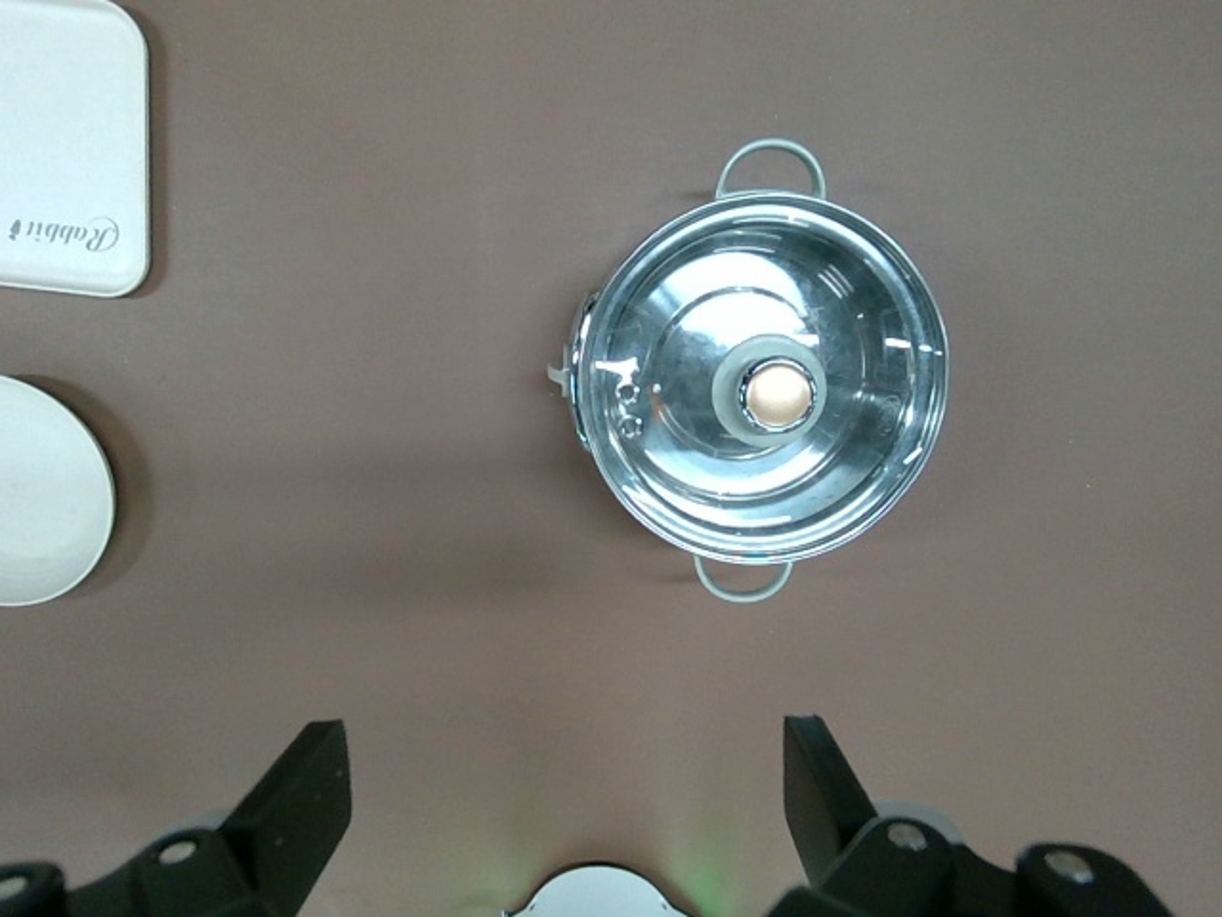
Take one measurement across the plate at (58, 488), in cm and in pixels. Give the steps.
Real size ≈ 16.8 cm
Edge pixels: (57, 402), (57, 597)
Size in the image = 597 - 402 = 195 px
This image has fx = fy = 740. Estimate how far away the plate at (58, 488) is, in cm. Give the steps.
Distance from the camera = focal length × real size / size in the image = 740 × 16.8 / 195 = 63.8 cm
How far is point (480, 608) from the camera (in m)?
0.649
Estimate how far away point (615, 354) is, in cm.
50.9
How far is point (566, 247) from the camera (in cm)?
59.4
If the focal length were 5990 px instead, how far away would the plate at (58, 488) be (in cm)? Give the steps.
Distance from the camera = focal length × real size / size in the image = 5990 × 16.8 / 195 = 516.1 cm
